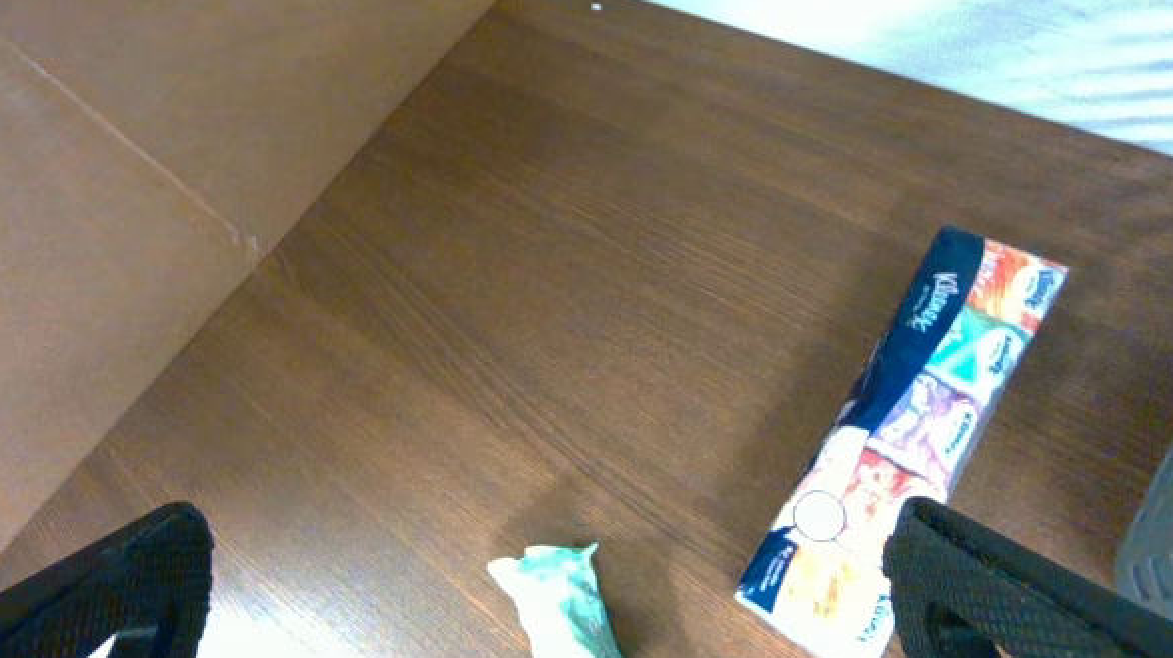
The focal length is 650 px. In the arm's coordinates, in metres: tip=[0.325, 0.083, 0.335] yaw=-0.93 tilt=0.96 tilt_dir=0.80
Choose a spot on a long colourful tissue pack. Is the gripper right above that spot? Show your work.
Long colourful tissue pack: pixel (895, 453)
Going straight down, the gripper lands at: (691, 622)
Error right in the image ≈ 0.120 m
Error up in the image ≈ 0.081 m
Image right, in the arm's axes = (cos(yaw), sin(yaw)) = (cos(-0.93), sin(-0.93)) = (0.598, -0.802)
Image up, in the arm's axes = (-sin(yaw), cos(yaw)) = (0.802, 0.598)
Move = error right * image right + error up * image up = 0.120 * (0.598, -0.802) + 0.081 * (0.802, 0.598) = (0.137, -0.048) m
New position = tip + move = (0.325, 0.083) + (0.137, -0.048) = (0.462, 0.035) m
Length of the move = sqrt(0.137^2 + (-0.048)^2) = 0.145 m
Lined up (within 0.02 m)? 0.145 >= 0.02, so no
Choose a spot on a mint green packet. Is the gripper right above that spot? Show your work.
Mint green packet: pixel (547, 583)
Going straight down, the gripper lands at: (691, 622)
Error right in the image ≈ -0.078 m
Error up in the image ≈ 0.019 m
Image right, in the arm's axes = (cos(yaw), sin(yaw)) = (cos(-0.93), sin(-0.93)) = (0.598, -0.802)
Image up, in the arm's axes = (-sin(yaw), cos(yaw)) = (0.802, 0.598)
Move = error right * image right + error up * image up = -0.078 * (0.598, -0.802) + 0.019 * (0.802, 0.598) = (-0.031, 0.074) m
New position = tip + move = (0.325, 0.083) + (-0.031, 0.074) = (0.294, 0.157) m
Length of the move = sqrt((-0.031)^2 + 0.074^2) = 0.080 m
Lined up (within 0.02 m)? 0.080 >= 0.02, so no
